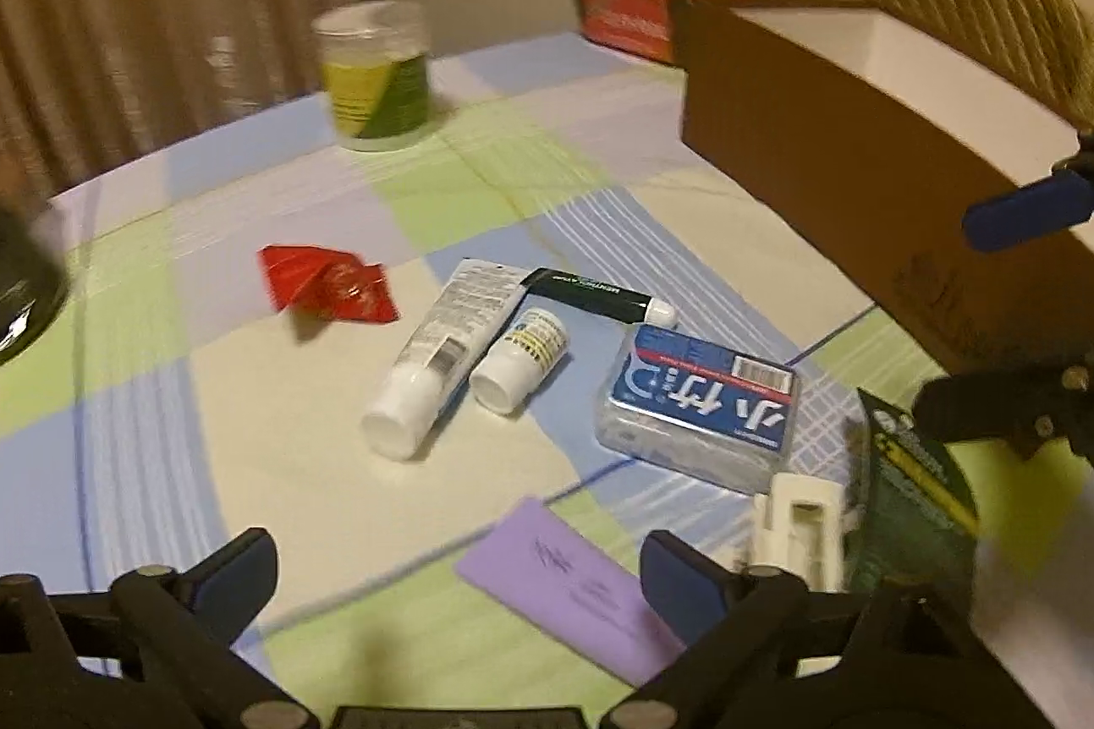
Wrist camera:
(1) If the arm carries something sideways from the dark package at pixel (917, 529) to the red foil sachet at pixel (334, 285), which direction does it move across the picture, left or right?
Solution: left
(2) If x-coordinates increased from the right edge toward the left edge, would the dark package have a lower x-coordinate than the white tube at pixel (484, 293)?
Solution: yes
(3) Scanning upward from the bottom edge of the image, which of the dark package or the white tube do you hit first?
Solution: the dark package
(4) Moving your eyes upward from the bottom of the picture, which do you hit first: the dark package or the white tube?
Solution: the dark package
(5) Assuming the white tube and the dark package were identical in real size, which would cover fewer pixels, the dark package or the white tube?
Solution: the white tube
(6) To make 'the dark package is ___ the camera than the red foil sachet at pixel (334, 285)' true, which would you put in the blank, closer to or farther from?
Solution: closer to
